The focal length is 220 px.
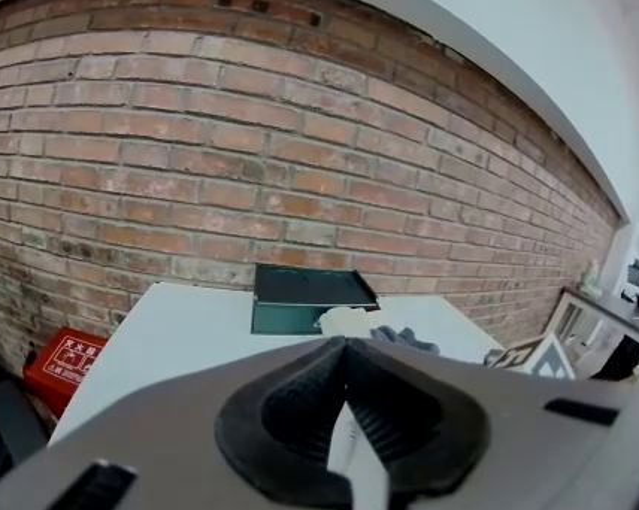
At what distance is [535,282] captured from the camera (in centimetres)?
82.6

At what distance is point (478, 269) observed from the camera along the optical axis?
0.68 m

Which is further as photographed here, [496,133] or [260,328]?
[496,133]

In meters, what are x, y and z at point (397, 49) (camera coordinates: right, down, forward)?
(0.172, -0.473, 0.374)

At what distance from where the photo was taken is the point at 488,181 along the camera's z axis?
21.88 inches

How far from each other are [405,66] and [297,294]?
570 millimetres

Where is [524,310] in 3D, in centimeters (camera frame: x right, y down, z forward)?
(104.0, 32.5, 89.0)

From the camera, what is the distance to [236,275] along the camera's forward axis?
518mm

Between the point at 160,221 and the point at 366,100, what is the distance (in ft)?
1.71

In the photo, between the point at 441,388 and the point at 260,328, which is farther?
the point at 260,328

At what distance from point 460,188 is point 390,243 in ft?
0.87

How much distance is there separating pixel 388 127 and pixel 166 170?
0.49 m

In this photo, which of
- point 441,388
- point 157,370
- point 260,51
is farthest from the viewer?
point 260,51

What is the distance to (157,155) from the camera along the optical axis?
0.39 meters

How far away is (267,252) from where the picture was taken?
511 mm

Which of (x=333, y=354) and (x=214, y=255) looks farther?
(x=214, y=255)

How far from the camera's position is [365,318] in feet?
1.27

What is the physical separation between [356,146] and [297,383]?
48.0cm

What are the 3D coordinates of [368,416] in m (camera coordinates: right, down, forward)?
(0.021, 0.076, 0.094)

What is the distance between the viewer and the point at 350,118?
428 millimetres

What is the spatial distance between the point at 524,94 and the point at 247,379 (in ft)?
2.81

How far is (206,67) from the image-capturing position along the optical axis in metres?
0.34

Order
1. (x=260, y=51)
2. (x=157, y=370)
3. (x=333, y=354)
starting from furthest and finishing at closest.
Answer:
(x=260, y=51)
(x=157, y=370)
(x=333, y=354)
